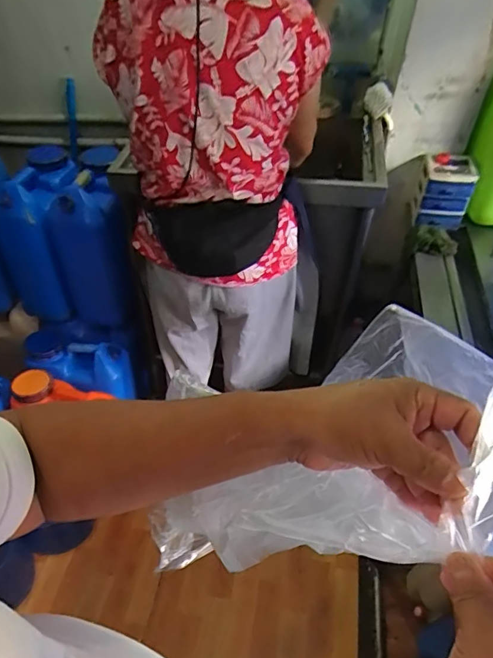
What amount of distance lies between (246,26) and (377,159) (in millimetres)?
616

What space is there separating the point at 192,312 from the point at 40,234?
53.2 cm

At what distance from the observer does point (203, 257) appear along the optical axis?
1086mm

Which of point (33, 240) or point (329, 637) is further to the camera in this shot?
point (33, 240)

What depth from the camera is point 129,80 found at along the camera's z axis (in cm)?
95.3

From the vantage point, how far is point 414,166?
161.6 cm

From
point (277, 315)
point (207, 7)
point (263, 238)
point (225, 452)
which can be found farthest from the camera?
point (277, 315)

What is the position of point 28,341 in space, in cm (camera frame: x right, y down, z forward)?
(-68.8, 6.1, 141.5)

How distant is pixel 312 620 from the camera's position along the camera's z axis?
1129mm

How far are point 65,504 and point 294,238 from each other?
0.943 meters

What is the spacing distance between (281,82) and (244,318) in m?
0.462

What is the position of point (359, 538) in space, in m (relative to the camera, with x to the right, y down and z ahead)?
(0.081, 0.154, 0.309)

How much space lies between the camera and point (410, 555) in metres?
0.282

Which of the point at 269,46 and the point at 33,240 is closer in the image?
the point at 269,46

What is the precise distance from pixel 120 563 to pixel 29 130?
1634mm

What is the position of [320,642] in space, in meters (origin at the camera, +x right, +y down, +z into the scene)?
(0.202, 0.856, 1.082)

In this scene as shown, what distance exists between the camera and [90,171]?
4.348 ft

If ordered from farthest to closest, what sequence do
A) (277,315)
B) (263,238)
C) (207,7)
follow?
(277,315), (263,238), (207,7)

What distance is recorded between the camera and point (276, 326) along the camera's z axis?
1257 millimetres

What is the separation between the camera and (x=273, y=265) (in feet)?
3.719

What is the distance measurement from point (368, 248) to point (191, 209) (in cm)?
87.8

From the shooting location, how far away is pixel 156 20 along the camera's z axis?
3.039ft
